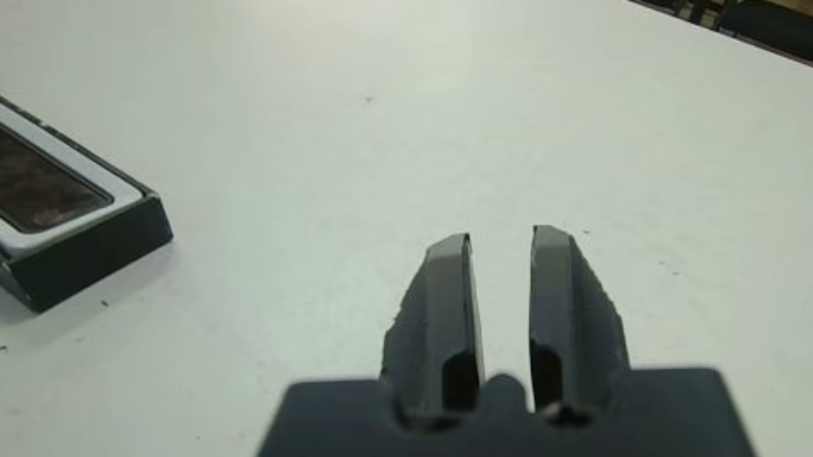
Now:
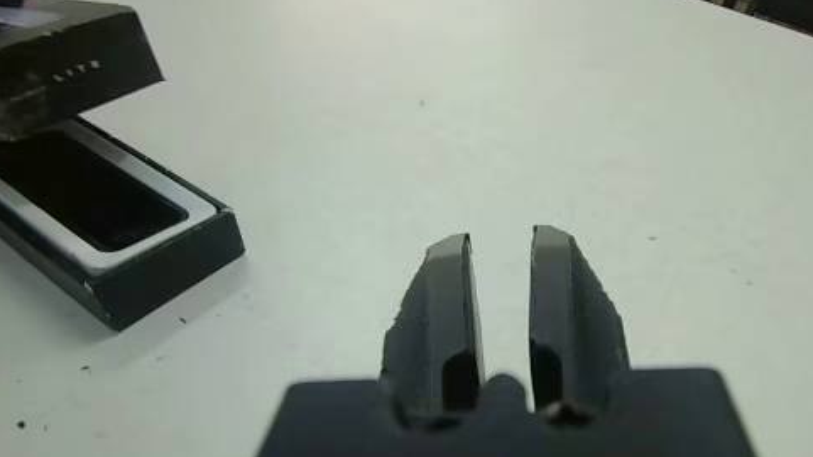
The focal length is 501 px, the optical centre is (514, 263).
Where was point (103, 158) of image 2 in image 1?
[28, 140]
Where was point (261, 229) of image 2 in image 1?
[193, 216]
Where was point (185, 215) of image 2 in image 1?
[109, 199]
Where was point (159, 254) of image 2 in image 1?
[81, 236]
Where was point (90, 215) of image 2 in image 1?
[13, 197]
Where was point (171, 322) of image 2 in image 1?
[93, 305]
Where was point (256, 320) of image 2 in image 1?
[180, 304]
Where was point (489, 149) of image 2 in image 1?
[434, 144]
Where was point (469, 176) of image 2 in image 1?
[411, 170]
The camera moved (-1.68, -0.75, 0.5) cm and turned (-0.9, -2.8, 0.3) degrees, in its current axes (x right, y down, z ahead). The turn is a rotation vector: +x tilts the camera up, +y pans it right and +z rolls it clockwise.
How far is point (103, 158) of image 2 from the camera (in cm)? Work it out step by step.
Same point in image 1: (28, 140)
Lens distortion: too large to triangulate
Estimated depth ~ 18.5 cm
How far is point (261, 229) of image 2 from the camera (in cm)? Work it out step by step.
Same point in image 1: (193, 216)
Lens distortion: small
With the camera's turn undone = (193, 216) rotated by (0.9, 2.8, -0.3) degrees = (226, 211)
Parallax in x = 226 - 261 = -35 px
Pixels from centre = 226 - 514 = -288 px
Depth = (focal length * move right - pixels from centre * move ahead) / parallax = (501 * (-1.68) - (-288) * 0.5) / (-35) = (-841.68 - (-144)) / (-35) = -697.68 / (-35) = 19.9 cm
